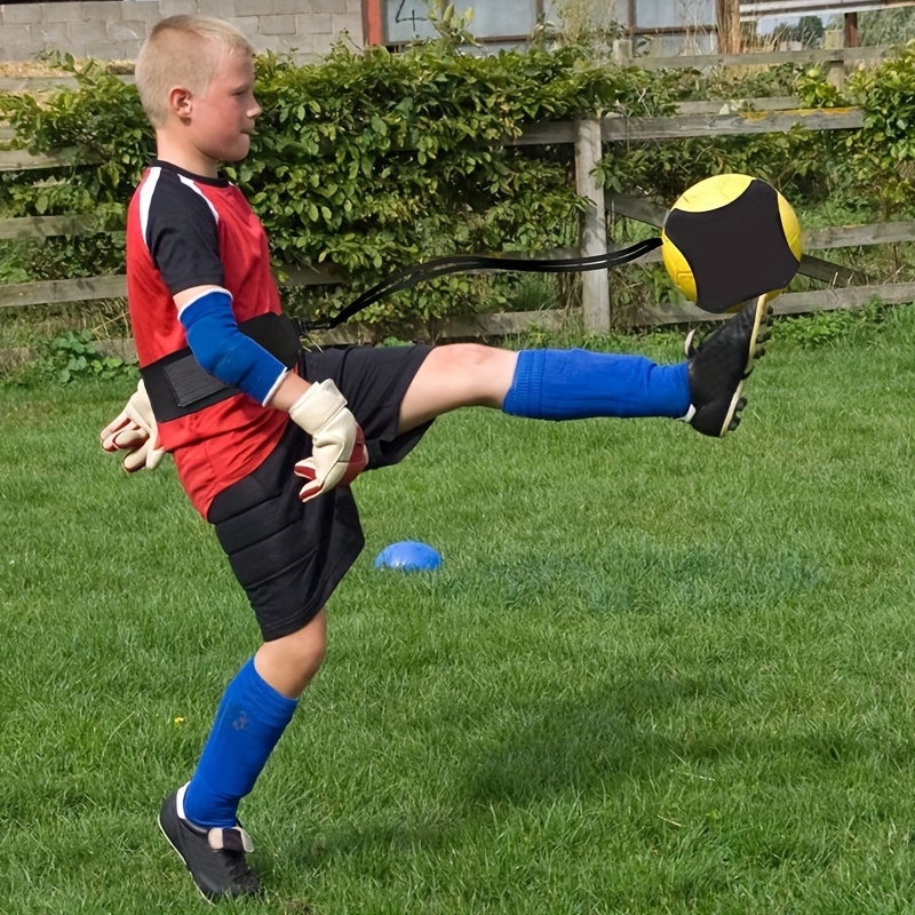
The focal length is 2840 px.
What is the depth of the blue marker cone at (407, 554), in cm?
1191.4
